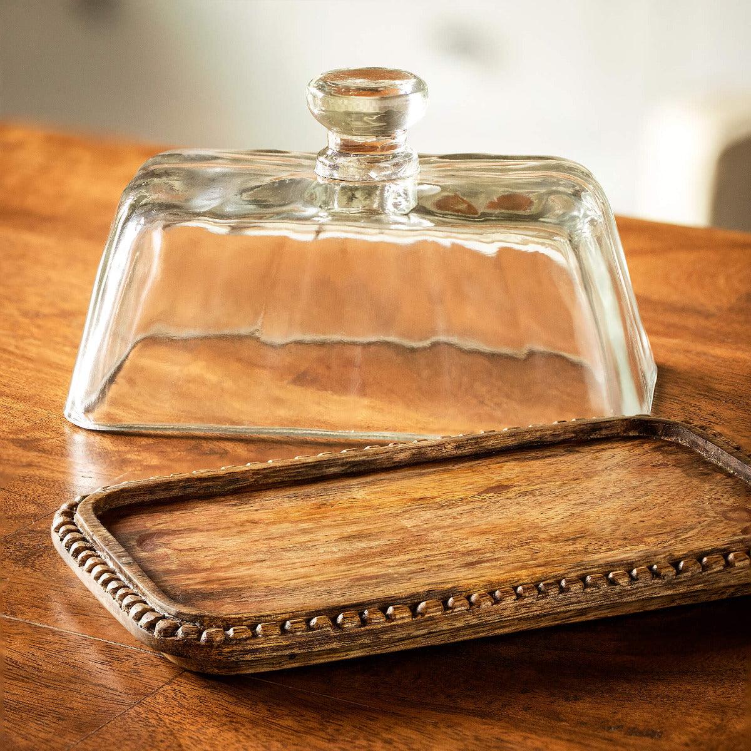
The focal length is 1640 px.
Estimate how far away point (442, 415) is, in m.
0.48
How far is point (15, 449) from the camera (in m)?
0.47
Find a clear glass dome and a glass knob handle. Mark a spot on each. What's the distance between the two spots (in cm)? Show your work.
Clear glass dome: at (358, 289), depth ≈ 48.8 cm
Glass knob handle: at (367, 121), depth ≈ 47.9 cm
Gap in the image plane ≈ 4.8 cm
Depth gap = 48.8 - 47.9 = 0.9 cm
Total distance = √(gap in the image plane² + depth gap²) = √(4.8² + 0.9²) = 4.9 cm
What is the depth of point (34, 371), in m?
0.53
